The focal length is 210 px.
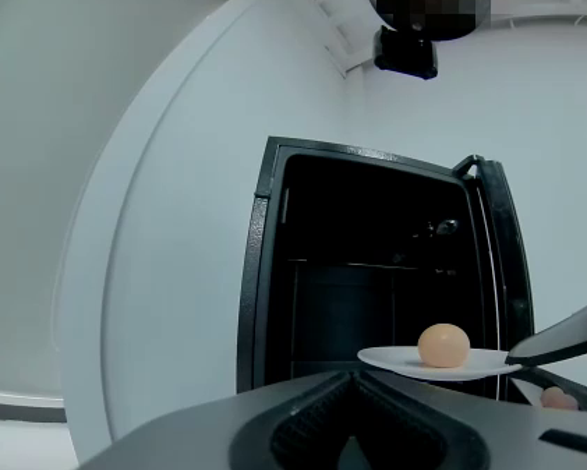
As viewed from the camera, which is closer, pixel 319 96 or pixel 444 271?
pixel 444 271

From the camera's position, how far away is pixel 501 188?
24.0 centimetres

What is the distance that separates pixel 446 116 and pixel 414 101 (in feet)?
0.95

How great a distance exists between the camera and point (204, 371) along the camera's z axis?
50.3cm

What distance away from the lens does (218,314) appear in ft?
1.91

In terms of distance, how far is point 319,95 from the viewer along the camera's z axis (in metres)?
1.04

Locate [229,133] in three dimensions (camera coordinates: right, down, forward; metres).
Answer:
(-0.222, -0.338, 0.704)

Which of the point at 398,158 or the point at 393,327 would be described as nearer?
the point at 398,158

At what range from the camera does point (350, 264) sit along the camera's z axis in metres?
0.58

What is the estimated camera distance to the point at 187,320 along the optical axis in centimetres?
52.8

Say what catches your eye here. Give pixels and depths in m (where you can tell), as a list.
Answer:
- plate [393,359]
- food [445,345]: 0.132 m

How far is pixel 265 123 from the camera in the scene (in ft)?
2.64

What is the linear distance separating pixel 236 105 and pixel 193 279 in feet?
1.95

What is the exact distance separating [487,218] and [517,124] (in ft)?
3.40

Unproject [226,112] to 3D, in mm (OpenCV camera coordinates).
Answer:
(-240, -416, 702)

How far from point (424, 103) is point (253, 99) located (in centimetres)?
104.9

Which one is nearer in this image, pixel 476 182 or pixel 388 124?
pixel 476 182

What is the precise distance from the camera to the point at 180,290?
54.4 centimetres
